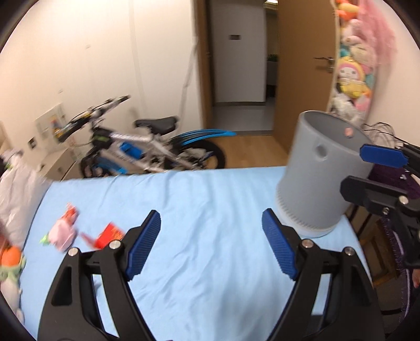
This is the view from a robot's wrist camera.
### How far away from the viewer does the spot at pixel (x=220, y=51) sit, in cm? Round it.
212 centimeters.

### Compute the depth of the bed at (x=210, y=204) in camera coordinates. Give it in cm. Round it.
51 centimeters.

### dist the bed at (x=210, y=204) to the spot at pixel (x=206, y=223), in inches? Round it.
3 inches.

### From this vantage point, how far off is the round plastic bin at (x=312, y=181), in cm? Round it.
30 centimeters.

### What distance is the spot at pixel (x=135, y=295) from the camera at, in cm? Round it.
28 centimeters.

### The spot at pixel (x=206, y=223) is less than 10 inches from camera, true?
No.

